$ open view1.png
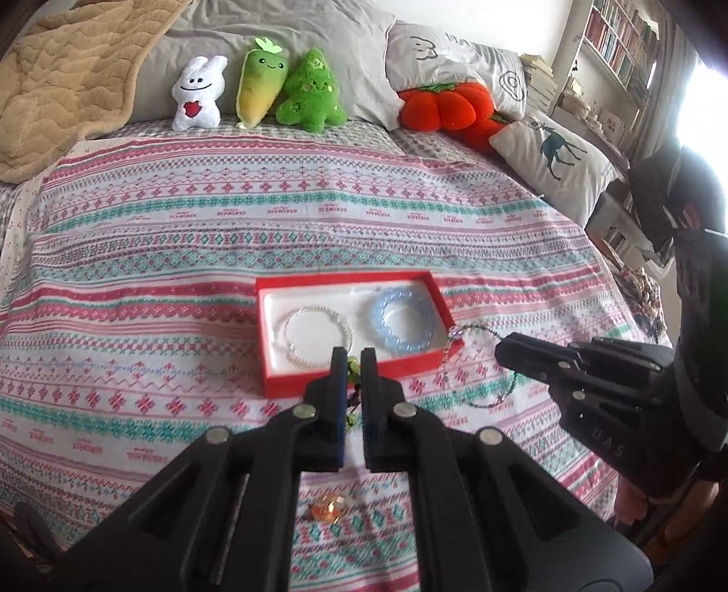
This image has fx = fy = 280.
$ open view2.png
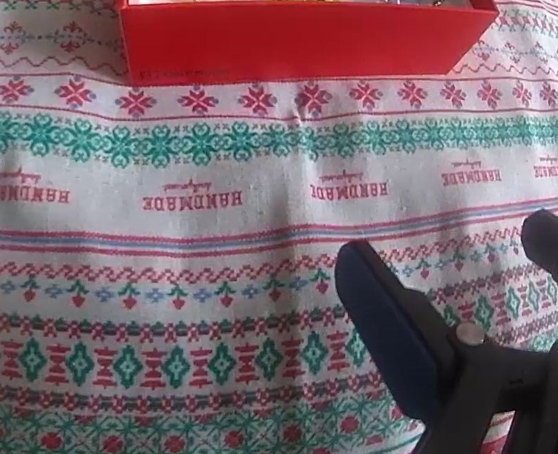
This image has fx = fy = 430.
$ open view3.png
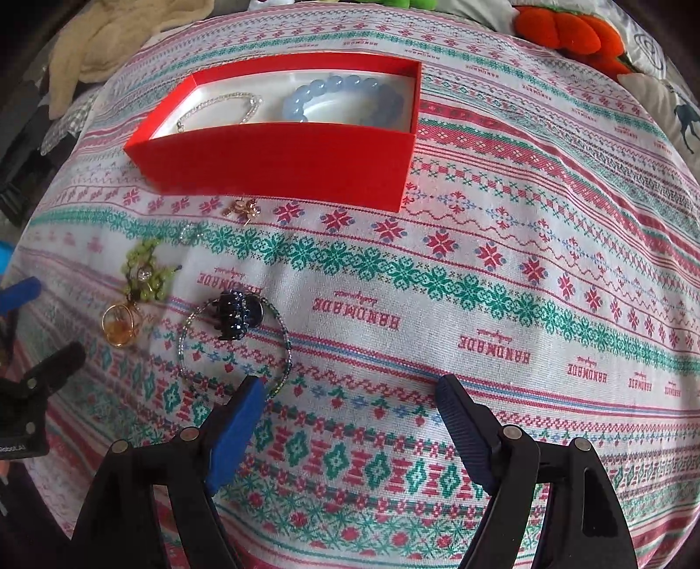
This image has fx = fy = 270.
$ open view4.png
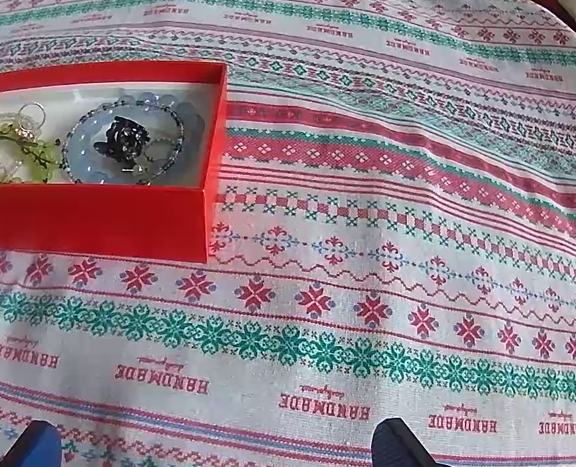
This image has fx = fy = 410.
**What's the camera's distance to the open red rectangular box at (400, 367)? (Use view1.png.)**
Its depth is about 9.3 in.

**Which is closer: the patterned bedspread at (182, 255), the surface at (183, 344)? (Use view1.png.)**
The surface at (183, 344) is closer.

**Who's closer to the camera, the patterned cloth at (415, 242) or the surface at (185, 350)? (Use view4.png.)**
Closer: the surface at (185, 350)

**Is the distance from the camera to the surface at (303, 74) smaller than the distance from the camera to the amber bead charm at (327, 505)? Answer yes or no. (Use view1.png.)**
No

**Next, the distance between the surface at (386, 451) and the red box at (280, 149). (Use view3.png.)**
Around 5.7 in.

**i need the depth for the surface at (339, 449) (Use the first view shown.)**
The surface at (339, 449) sits about 2.7 in away.

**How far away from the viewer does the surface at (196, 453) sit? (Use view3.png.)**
About 2.4 in.

